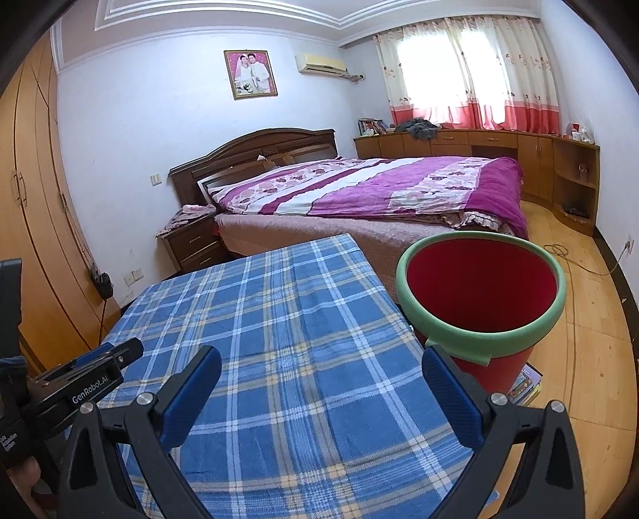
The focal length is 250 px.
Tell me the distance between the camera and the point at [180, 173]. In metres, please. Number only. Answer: 1.73
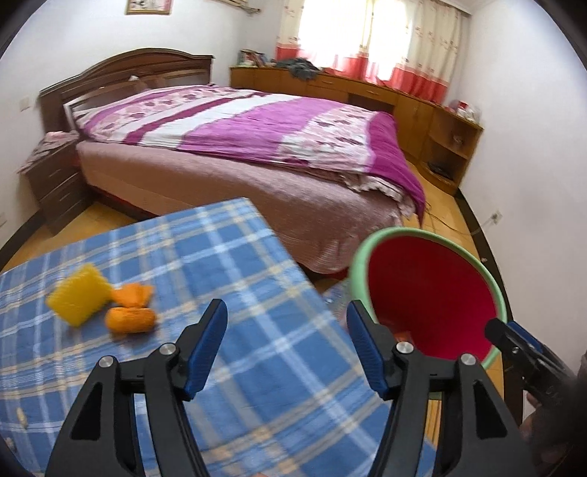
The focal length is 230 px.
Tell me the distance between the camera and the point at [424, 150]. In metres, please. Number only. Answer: 2.15
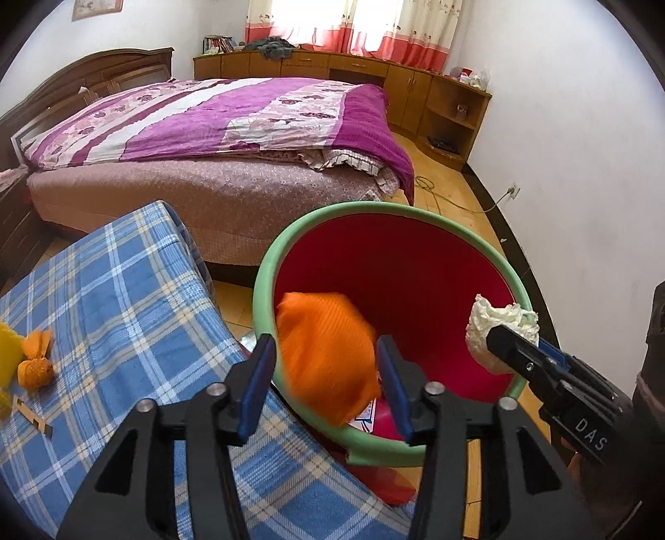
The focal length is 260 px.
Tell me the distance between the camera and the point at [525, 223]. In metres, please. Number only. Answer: 1.09
